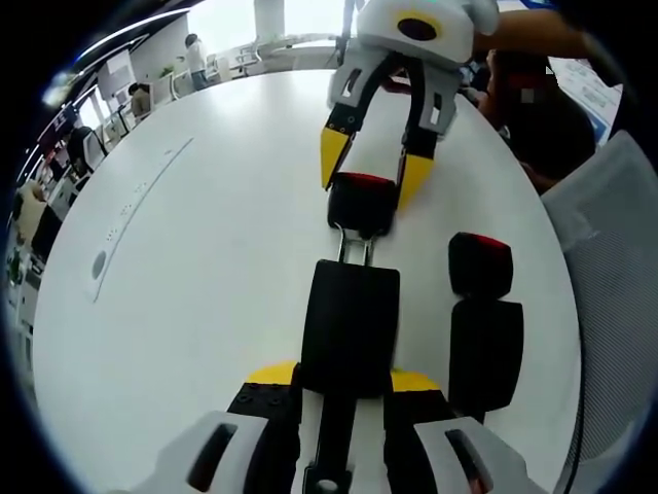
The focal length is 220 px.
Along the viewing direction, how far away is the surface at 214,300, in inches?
5.6 inches
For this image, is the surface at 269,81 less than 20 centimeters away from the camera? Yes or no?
no
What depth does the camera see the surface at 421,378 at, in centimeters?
9.1 centimeters
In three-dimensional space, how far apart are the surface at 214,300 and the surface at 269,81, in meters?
0.561 meters
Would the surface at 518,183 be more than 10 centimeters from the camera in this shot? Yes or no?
yes
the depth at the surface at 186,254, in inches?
6.2 inches
